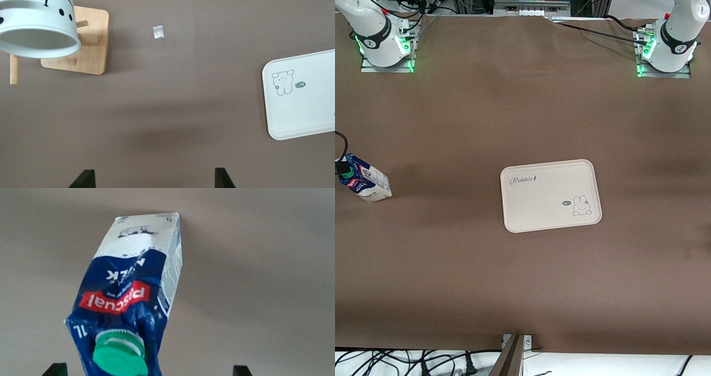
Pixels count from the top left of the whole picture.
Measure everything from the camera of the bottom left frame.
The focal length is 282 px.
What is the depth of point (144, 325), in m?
0.168
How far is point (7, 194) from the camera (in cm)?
32.2
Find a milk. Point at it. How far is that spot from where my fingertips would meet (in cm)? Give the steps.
Where the fingertips would meet: pixel (153, 372), depth ≈ 16.4 cm
Milk: pixel (130, 327), depth ≈ 16.8 cm
Ahead = object depth − fingertip depth = 16.8 − 16.4 = 0.4 cm
Right of the fingertips ≈ -1.4 cm
Down from the fingertips ≈ -2.5 cm
Straight-line distance = √(ahead² + right² + down²) = √(0.4² + (-1.4)² + (-2.5)²) = 2.9 cm
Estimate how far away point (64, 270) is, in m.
0.370
